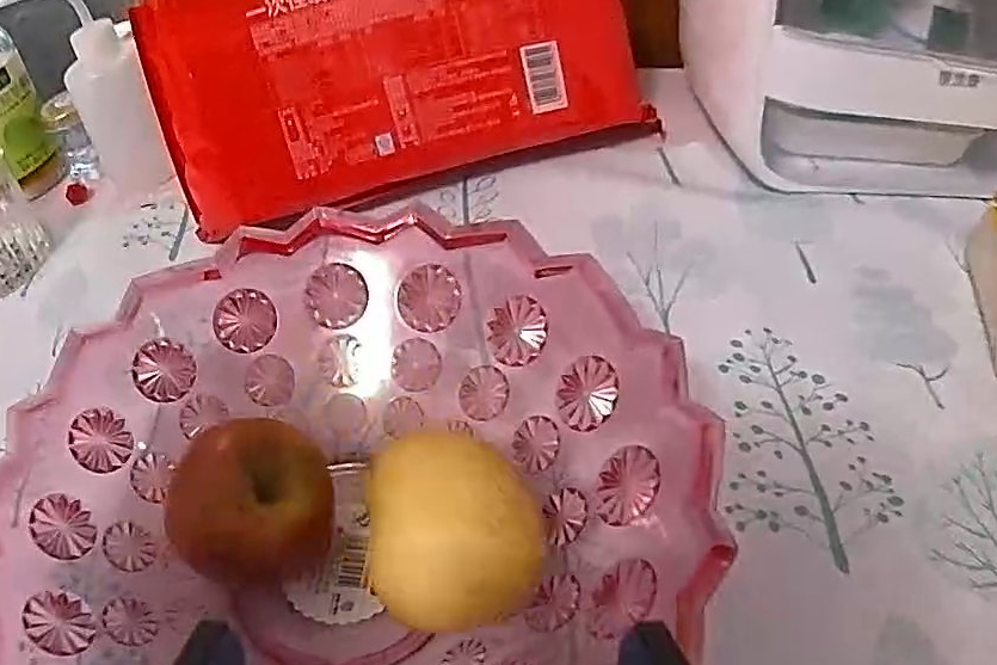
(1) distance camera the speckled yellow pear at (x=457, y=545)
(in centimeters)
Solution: 22.5 cm.
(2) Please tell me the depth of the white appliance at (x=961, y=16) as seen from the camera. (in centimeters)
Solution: 27.3 cm.
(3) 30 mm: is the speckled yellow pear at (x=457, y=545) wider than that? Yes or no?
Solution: Yes.
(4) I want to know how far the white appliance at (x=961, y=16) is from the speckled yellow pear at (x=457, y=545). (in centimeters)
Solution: 39.7 cm.
